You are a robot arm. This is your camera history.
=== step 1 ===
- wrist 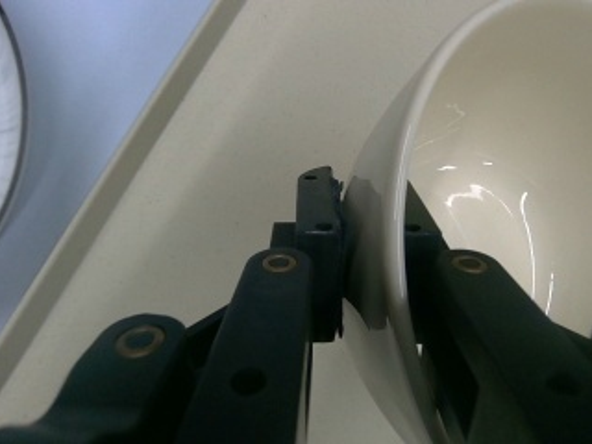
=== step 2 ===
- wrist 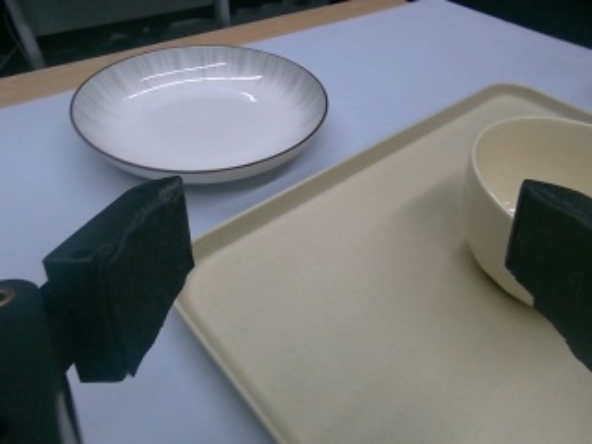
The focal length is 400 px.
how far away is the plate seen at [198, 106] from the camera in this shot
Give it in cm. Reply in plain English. The camera is separated from the plate seen at [198, 106] by 33.9 cm.
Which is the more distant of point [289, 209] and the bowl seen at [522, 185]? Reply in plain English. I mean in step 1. Measured from the camera, the farther of point [289, 209] and the bowl seen at [522, 185] is point [289, 209].
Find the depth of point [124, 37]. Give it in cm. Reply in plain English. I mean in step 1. In camera coordinates, point [124, 37] has a depth of 18.4 cm.
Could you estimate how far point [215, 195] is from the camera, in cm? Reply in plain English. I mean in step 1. From where the picture was taken, point [215, 195] is about 18.2 cm away.
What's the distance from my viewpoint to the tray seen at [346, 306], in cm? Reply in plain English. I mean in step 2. The tray seen at [346, 306] lies at roughly 21.0 cm from the camera.
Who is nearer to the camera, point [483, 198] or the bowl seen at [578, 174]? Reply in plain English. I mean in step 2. Weighing point [483, 198] against the bowl seen at [578, 174] for camera distance, the nearer is point [483, 198].
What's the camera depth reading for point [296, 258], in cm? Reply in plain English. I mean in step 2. The distance between the lens and point [296, 258] is 23.2 cm.
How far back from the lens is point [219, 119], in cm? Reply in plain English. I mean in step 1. Seen from the camera, point [219, 119] lies at a depth of 18.4 cm.
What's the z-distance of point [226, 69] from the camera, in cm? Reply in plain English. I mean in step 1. The distance from the camera to point [226, 69] comes out to 18.6 cm.
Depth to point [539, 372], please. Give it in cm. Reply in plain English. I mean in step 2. In camera coordinates, point [539, 372] has a depth of 18.5 cm.
